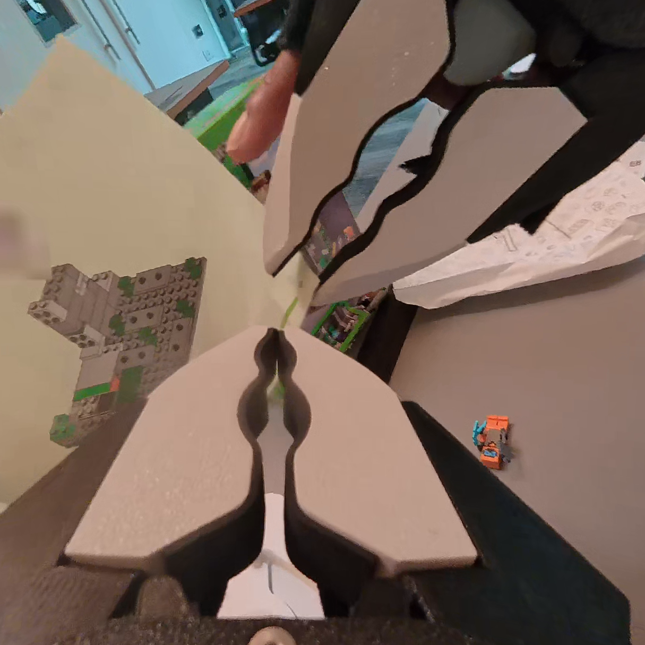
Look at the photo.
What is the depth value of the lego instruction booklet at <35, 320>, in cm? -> approx. 19.3 centimeters
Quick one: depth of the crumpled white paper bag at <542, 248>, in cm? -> approx. 49.1 centimeters
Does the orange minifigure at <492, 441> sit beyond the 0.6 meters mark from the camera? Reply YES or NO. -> NO
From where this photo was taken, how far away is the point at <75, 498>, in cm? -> approx. 6.5 centimeters
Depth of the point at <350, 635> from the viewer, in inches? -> approx. 1.9 inches
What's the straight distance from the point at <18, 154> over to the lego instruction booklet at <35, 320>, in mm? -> approx. 80 millimeters
